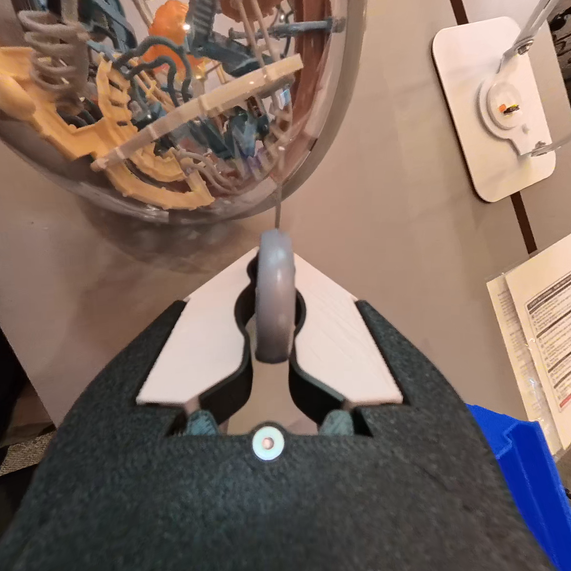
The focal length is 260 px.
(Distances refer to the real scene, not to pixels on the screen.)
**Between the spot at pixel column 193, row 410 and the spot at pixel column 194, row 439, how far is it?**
approx. 0.4 inches

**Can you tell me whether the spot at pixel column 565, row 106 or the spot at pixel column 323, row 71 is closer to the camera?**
the spot at pixel column 323, row 71

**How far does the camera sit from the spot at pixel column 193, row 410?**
approx. 2.5 inches

